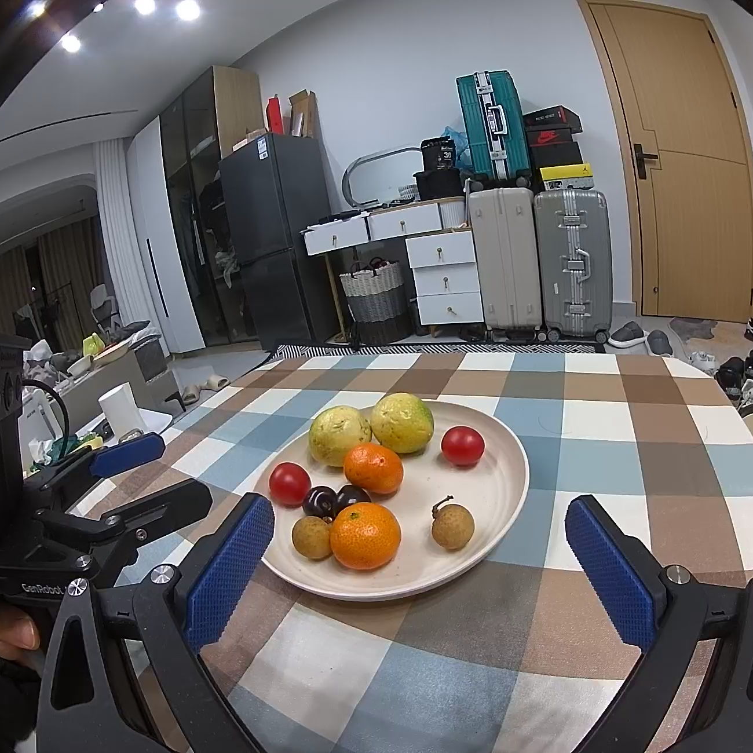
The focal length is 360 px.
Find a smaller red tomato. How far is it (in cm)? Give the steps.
Position in the image: (462, 445)
Edge pixels: (444, 434), (480, 457)
Size in the image = sqrt((480 - 444)^2 + (457 - 434)^2) = 43 px
True size: about 3.1 cm
Distance = focal length * true size / size in the image = 360 * 3.1 / 43 = 26.0 cm
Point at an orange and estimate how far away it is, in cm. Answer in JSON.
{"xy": [366, 529], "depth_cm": 18.0}
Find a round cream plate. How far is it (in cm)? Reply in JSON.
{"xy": [491, 490], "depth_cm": 23.4}
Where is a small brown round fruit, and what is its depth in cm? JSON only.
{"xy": [311, 532], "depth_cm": 19.2}
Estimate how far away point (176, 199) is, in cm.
202.2
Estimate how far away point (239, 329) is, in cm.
248.9
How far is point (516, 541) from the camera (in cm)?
19.7
